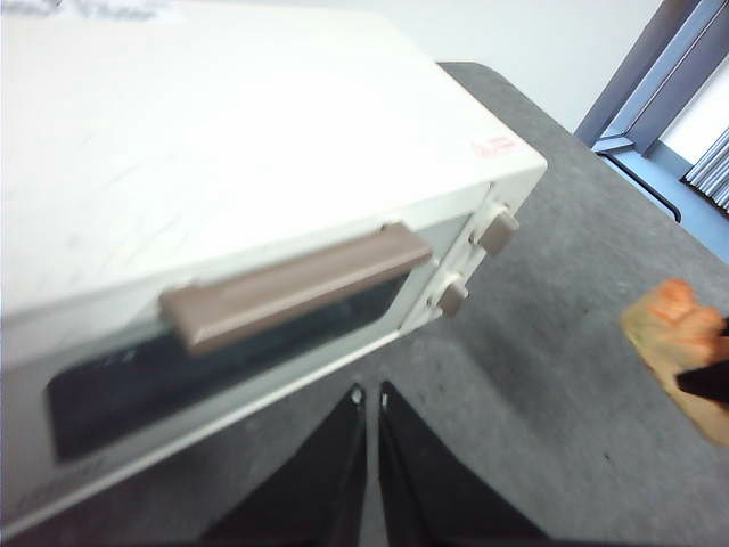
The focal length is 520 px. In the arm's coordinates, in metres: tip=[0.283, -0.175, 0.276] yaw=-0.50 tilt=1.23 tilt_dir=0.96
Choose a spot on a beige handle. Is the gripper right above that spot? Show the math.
Beige handle: pixel (297, 286)
Where the gripper would land: (330, 467)
Offset right in the picture ≈ -0.019 m
Offset up in the picture ≈ 0.081 m
Picture right, in the arm's axes = (cos(yaw), sin(yaw)) = (cos(-0.50), sin(-0.50)) = (0.878, -0.479)
Picture up, in the arm's axes = (-sin(yaw), cos(yaw)) = (0.479, 0.878)
Move = offset right × picture right + offset up × picture up = -0.019 × (0.878, -0.479) + 0.081 × (0.479, 0.878) = (0.022, 0.080) m
Goal = tip + move = (0.283, -0.175) + (0.022, 0.080) = (0.305, -0.095) m
Length of the move = √(0.022² + 0.080²) = 0.083 m
Lined up (within 0.02 m)? 0.083 ≥ 0.02, so no
